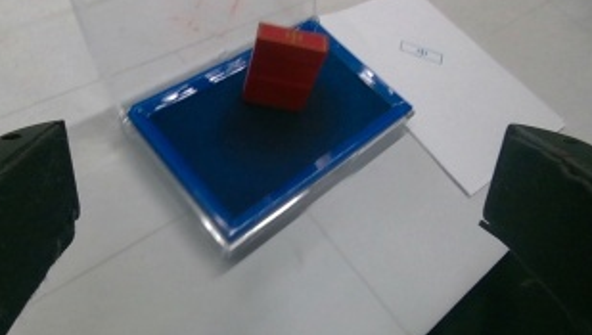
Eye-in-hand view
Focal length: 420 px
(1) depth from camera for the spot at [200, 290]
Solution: The spot at [200, 290] sits about 17.4cm away.
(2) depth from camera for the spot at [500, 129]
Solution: The spot at [500, 129] sits about 27.2cm away.
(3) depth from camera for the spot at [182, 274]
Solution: The spot at [182, 274] sits about 17.5cm away.
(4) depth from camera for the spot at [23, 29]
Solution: The spot at [23, 29] sits about 21.9cm away.
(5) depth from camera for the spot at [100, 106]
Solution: The spot at [100, 106] sits about 20.7cm away.
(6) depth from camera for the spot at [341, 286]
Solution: The spot at [341, 286] sits about 19.1cm away.
